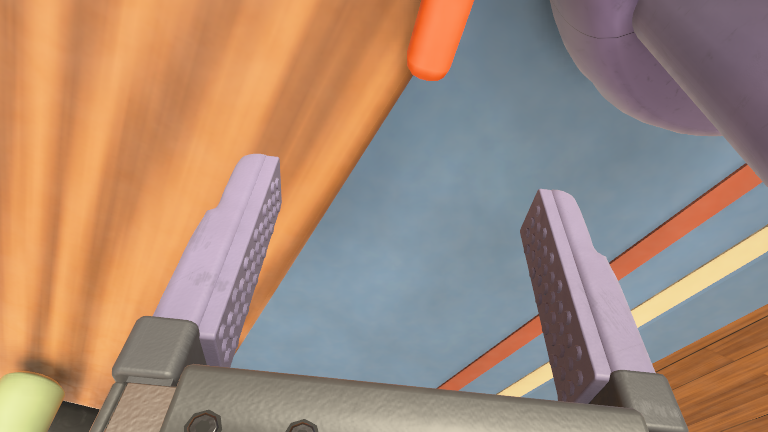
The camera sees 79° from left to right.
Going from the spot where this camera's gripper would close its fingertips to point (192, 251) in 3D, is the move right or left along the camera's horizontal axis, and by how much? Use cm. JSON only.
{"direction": "left", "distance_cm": 4.5}

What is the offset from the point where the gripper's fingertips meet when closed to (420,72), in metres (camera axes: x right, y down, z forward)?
(0.014, -0.072, 0.123)

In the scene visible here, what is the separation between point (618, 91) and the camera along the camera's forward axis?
57.0 cm

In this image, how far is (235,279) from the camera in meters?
0.09

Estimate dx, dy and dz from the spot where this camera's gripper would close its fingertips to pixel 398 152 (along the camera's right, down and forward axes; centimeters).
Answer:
(2.1, -11.3, 74.5)

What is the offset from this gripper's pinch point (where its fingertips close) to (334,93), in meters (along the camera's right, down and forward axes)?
(-0.037, -0.071, 0.161)

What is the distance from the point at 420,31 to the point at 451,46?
0.02m

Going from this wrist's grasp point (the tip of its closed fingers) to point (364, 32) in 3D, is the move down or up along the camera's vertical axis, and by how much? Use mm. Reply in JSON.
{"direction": "up", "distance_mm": 98}

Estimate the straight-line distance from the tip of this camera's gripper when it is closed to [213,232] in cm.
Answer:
5.3

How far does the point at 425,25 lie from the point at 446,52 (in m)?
0.02

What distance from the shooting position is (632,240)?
3.298ft

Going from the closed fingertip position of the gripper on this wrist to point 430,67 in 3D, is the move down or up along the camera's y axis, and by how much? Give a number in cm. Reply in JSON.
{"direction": "up", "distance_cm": 7.3}

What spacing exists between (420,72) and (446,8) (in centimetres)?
3.6

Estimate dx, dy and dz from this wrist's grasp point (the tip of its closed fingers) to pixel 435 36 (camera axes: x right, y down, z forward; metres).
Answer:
(0.020, -0.086, 0.108)

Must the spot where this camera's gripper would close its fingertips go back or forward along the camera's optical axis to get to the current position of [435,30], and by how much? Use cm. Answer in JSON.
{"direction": "forward", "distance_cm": 10.6}

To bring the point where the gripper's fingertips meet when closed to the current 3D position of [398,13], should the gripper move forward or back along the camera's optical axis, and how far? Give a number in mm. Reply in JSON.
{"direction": "forward", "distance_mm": 126}

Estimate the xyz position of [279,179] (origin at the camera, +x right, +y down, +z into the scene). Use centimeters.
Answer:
(-2.8, -1.0, 12.6)

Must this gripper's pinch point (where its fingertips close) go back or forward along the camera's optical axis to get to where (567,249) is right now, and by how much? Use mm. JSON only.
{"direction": "back", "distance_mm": 21}

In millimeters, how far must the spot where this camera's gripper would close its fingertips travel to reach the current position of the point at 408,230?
886

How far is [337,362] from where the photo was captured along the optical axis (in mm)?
1410
